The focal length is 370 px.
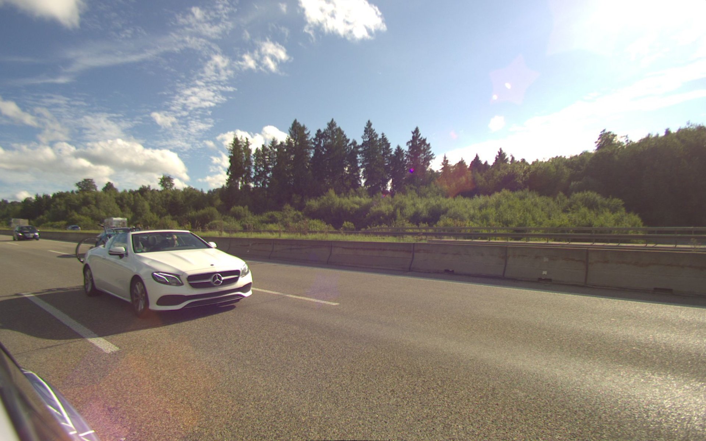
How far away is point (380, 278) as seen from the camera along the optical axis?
10.3 meters

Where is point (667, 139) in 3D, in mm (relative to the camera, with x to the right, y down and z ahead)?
(61234, -14912, 70137)

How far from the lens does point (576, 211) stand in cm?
6324

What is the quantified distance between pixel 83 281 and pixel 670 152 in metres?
91.9

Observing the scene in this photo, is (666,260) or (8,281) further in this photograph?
(8,281)

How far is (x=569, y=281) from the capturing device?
8323 mm

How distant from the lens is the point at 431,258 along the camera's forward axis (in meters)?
10.8

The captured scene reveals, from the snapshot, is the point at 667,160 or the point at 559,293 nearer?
the point at 559,293

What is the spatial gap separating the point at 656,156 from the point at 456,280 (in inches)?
3572

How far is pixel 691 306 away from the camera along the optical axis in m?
6.54

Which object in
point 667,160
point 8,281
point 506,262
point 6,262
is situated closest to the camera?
point 506,262

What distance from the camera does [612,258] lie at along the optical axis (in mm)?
8011

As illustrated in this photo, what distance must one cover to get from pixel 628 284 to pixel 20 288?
46.8ft

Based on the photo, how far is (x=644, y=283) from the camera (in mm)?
7543

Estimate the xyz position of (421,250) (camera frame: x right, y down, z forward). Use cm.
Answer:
(223, 91, 1108)

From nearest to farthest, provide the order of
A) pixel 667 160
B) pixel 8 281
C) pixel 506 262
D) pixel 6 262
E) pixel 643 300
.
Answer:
pixel 643 300, pixel 506 262, pixel 8 281, pixel 6 262, pixel 667 160

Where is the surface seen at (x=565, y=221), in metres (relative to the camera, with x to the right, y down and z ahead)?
(33.47, 0.25, 56.29)

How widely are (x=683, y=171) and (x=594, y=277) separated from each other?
81.3m

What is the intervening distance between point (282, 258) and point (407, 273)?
611cm

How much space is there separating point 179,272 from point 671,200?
88626mm

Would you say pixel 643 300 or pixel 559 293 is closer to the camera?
pixel 643 300

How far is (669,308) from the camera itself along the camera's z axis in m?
6.32

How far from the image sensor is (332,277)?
10.5m
